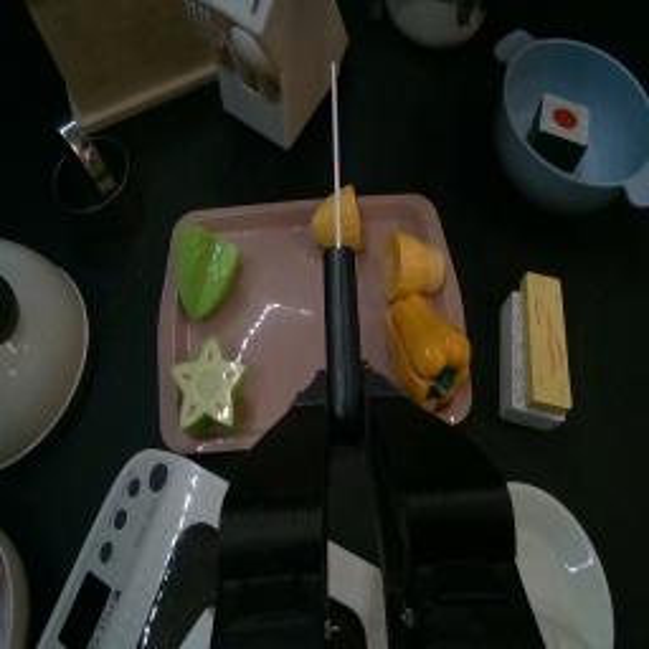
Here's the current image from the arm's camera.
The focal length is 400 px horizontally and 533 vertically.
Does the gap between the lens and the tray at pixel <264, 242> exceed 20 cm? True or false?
true
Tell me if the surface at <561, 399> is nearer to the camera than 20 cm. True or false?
false
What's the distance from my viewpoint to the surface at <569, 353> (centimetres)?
Approximately 28.8 cm.
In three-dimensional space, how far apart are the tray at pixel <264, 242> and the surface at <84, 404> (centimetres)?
Best guess: 15.1 cm.
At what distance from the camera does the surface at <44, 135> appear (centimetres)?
The camera is 33.8 cm from the surface at <44, 135>.
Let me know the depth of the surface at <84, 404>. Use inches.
The camera is 10.5 in from the surface at <84, 404>.
